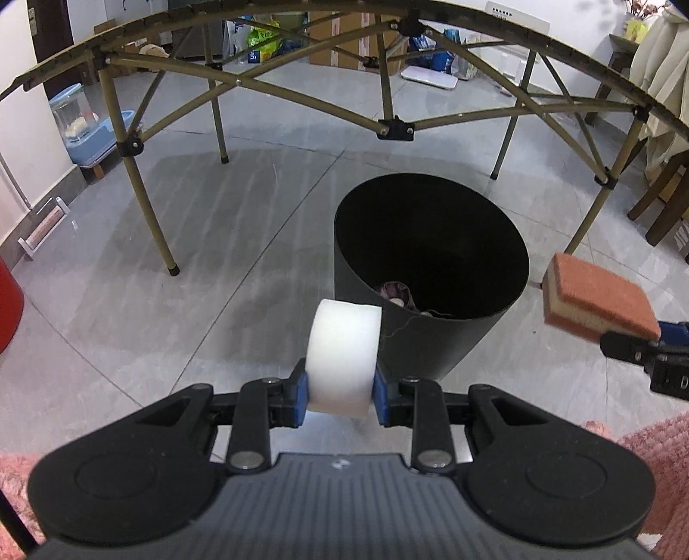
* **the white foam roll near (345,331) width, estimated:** 29 millimeters
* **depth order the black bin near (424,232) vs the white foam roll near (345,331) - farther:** The black bin
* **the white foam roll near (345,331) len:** 51 millimeters
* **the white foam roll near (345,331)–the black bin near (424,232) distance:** 359 millimeters
